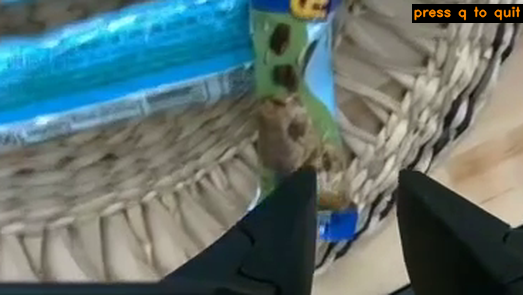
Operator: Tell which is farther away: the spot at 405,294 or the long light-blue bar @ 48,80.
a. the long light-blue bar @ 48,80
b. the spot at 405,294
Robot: b. the spot at 405,294
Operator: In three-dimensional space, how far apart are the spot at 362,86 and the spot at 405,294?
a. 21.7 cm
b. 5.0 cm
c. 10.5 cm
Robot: c. 10.5 cm
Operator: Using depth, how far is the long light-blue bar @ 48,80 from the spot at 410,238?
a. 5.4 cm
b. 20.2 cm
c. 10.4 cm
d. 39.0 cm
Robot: c. 10.4 cm
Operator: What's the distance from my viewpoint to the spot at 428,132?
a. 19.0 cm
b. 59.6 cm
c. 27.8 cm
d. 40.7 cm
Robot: a. 19.0 cm
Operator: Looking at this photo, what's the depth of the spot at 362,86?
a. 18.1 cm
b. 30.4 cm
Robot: a. 18.1 cm
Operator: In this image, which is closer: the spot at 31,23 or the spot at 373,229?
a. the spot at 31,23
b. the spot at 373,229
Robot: a. the spot at 31,23
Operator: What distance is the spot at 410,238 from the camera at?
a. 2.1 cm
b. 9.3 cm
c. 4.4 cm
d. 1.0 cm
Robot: b. 9.3 cm
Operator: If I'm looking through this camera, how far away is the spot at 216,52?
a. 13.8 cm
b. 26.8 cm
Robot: a. 13.8 cm
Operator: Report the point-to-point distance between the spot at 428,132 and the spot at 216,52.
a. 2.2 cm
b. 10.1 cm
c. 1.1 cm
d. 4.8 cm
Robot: b. 10.1 cm
